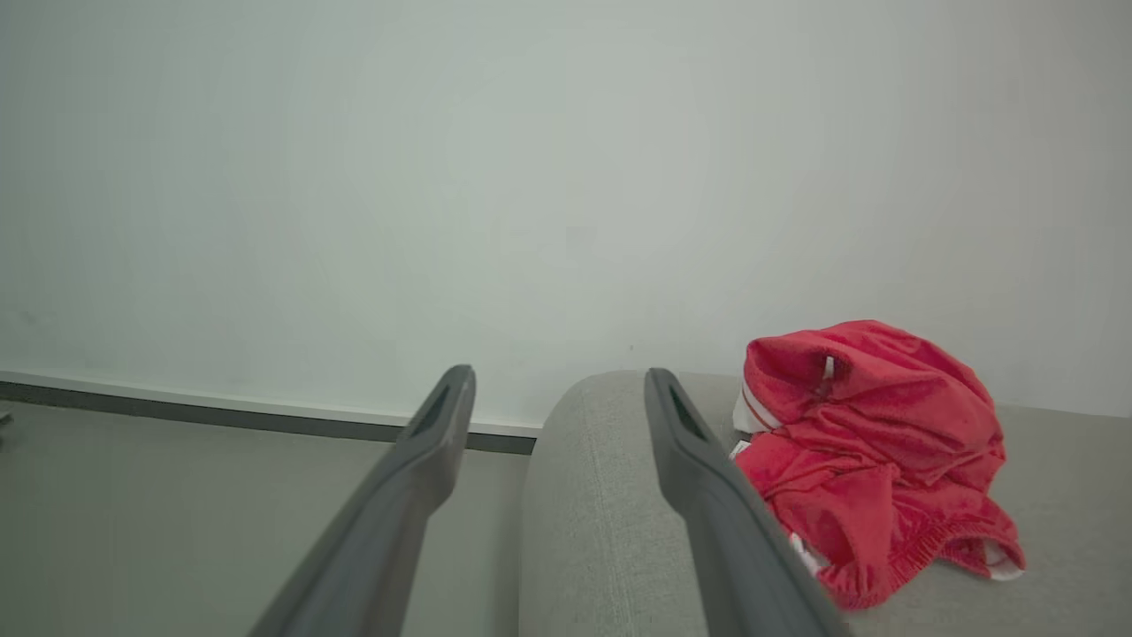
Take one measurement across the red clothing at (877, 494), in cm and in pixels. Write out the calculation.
Real span ≈ 17.7 cm
Edge pixels: (846, 323), (895, 590)
Apparent span = √((895 - 846)² + (590 - 323)²) = 271 px
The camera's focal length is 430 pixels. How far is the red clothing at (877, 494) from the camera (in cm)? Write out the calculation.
Depth = focal length · real span / apparent span = 430 · 17.7 / 271 = 28.1 cm
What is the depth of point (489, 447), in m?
0.842
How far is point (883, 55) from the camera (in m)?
0.573
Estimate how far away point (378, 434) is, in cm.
81.3
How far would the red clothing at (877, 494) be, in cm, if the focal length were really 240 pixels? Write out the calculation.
Depth = focal length · real span / apparent span = 240 · 17.7 / 271 = 15.7 cm
